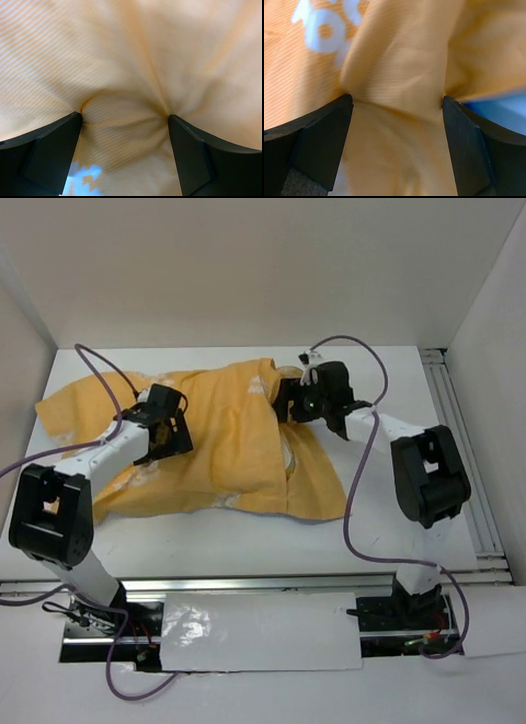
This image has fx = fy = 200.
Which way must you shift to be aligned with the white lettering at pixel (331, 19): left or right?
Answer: left
